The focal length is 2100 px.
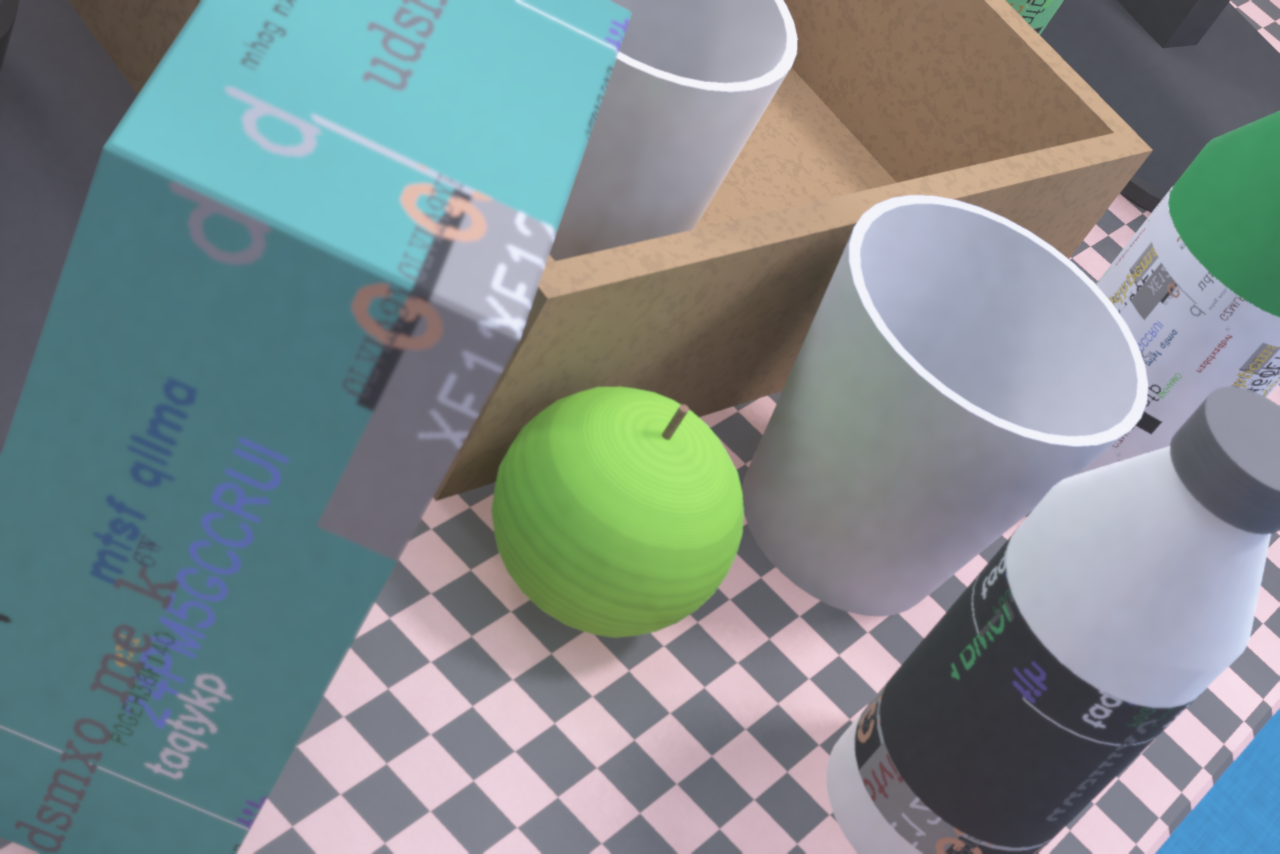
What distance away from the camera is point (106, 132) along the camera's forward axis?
0.575m

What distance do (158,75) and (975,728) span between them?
0.250 m

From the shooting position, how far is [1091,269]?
0.746 meters

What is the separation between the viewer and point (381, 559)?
350 mm

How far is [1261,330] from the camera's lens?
579 mm

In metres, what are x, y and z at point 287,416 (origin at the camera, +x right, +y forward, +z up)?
(-0.056, 0.333, 0.002)

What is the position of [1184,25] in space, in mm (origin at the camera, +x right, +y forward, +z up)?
(224, 863, 165)

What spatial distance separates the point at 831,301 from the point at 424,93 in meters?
0.207

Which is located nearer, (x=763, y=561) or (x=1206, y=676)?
(x=1206, y=676)

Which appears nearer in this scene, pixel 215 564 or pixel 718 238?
pixel 215 564

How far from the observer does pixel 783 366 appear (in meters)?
0.610

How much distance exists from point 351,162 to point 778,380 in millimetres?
304

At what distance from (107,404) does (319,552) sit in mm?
43

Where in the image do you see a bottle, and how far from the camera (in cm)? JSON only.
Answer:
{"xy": [1070, 646], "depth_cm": 45.5}

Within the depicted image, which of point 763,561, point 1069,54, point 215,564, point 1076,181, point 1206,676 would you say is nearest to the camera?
point 215,564

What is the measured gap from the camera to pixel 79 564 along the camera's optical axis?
364mm

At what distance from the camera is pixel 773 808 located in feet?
1.683

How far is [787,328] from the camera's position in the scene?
0.590 meters
